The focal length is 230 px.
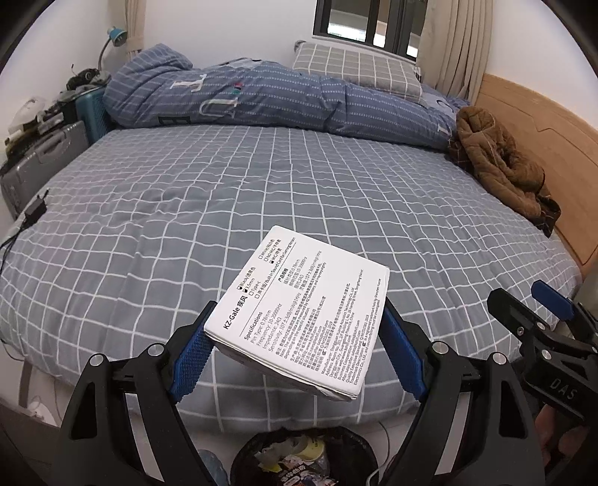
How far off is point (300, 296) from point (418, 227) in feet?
1.242

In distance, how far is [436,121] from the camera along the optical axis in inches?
30.60

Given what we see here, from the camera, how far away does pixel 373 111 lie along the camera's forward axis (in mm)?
727

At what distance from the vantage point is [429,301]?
261 millimetres

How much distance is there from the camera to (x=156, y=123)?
2.397 feet

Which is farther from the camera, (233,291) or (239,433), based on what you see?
(239,433)

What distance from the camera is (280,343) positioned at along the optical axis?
82 mm

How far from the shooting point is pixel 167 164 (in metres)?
0.484

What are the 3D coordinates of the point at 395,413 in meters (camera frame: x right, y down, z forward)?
(0.113, 0.191, 0.192)

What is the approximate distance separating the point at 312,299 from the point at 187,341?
0.053 m

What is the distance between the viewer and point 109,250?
0.257 meters

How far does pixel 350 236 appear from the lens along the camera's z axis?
347 mm

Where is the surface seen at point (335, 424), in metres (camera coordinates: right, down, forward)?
(0.041, 0.188, 0.186)

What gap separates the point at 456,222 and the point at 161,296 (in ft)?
1.862

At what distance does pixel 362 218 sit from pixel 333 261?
296 millimetres

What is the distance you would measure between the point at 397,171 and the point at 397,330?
629 millimetres

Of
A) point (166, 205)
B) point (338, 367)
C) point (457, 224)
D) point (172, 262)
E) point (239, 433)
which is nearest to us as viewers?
point (338, 367)

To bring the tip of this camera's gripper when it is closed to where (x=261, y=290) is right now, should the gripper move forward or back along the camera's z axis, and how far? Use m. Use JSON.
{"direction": "back", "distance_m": 0.037}

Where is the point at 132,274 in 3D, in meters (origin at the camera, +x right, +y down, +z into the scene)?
(-0.211, 0.037, 0.240)

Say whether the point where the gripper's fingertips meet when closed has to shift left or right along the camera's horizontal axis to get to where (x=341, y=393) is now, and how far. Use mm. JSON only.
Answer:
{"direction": "right", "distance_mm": 17}

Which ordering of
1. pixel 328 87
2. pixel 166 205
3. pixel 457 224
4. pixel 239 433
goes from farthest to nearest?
pixel 328 87 > pixel 457 224 > pixel 166 205 > pixel 239 433

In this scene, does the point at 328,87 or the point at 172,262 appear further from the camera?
the point at 328,87

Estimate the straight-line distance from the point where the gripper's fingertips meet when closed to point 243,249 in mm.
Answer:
193

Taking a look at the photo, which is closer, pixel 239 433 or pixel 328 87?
pixel 239 433

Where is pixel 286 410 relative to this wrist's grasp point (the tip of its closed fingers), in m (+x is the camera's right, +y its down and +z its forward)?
(-0.009, 0.122, 0.047)

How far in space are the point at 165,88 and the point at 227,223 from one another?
2.651 feet

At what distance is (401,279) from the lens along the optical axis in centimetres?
28.9
